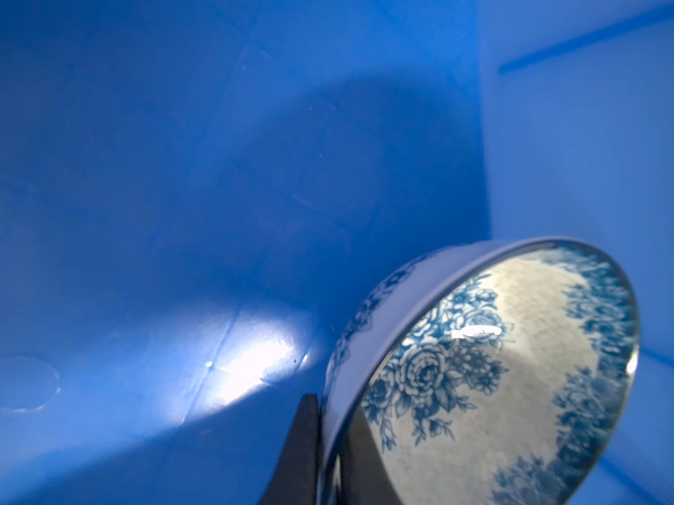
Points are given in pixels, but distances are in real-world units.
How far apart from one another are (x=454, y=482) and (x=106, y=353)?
0.15 meters

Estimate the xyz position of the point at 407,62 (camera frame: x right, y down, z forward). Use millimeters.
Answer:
(26, -66, 106)

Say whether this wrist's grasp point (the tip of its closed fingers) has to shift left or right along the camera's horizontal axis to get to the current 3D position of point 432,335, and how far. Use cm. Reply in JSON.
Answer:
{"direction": "right", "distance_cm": 4.8}

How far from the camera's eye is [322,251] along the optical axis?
0.379 feet

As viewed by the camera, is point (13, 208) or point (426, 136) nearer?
point (13, 208)

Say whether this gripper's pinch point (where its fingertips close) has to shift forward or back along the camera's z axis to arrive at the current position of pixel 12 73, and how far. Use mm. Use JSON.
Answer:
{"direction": "back", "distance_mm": 23}

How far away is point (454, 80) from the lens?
0.372 feet

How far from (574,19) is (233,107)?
106 mm

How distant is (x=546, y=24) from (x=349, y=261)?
0.321ft

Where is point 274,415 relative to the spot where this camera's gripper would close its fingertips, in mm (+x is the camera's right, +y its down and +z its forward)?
(-23, 19, 33)

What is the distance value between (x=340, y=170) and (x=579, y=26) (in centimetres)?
8.0

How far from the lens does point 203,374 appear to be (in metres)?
0.11

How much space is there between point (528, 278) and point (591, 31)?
0.07 metres

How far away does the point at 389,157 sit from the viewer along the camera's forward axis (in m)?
0.11

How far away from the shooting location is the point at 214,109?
90mm

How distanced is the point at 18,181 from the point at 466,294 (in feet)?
0.51

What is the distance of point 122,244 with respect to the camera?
9.1 centimetres

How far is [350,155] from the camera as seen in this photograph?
4.27 inches

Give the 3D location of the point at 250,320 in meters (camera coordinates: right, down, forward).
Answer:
(-0.035, 0.025, 0.113)

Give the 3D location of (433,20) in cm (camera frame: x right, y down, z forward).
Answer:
(3.5, -8.0, 10.4)

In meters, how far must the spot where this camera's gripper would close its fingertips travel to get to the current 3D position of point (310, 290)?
0.04

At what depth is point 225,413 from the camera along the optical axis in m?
0.12

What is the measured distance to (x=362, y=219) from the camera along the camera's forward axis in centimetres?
11.7

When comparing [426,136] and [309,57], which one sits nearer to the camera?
[309,57]

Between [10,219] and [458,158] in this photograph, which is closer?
[10,219]
